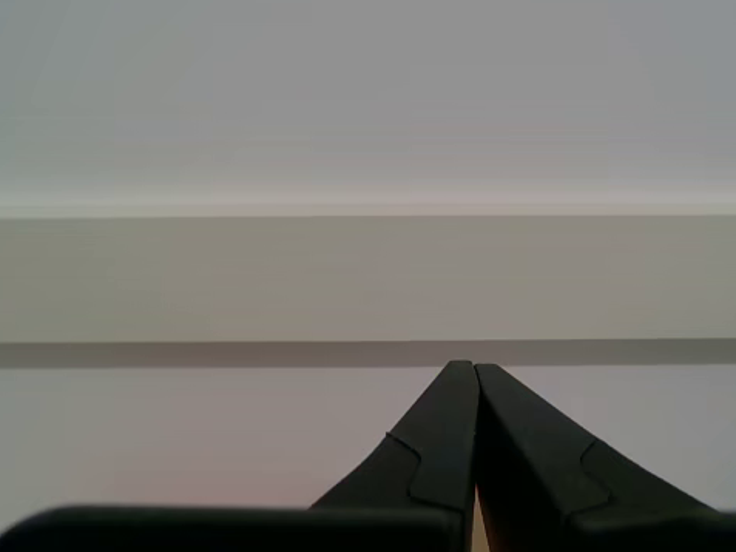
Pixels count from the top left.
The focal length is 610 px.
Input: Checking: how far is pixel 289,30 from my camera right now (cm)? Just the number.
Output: 21.2
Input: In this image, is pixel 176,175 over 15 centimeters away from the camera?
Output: Yes.
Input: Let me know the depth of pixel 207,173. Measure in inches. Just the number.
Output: 9.4
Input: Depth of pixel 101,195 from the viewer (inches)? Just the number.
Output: 9.6
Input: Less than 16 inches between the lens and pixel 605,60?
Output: Yes.
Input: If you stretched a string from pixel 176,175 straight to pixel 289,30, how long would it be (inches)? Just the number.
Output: 2.8
